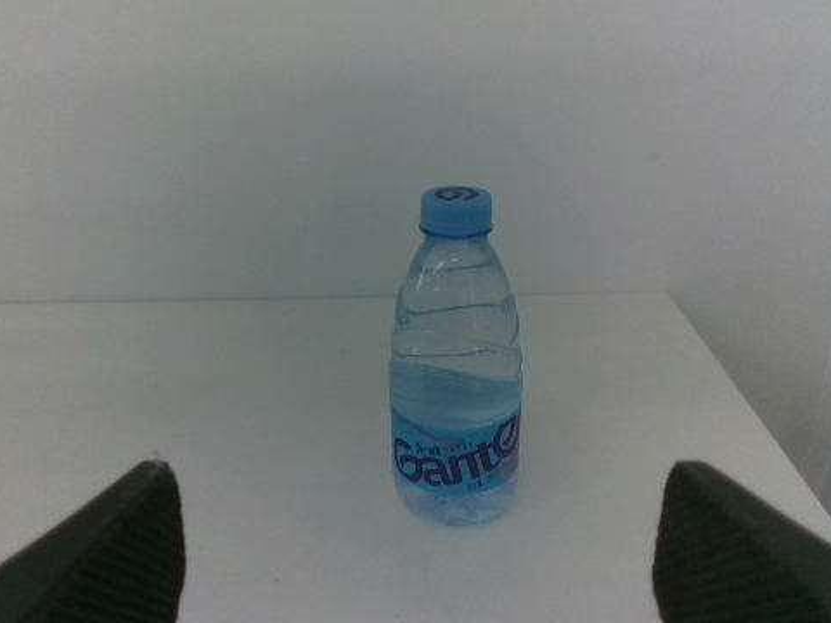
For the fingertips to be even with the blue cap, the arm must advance 9 in.
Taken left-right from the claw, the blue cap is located 1 in right.
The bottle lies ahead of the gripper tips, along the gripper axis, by 9 in.
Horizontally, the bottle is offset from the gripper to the right.
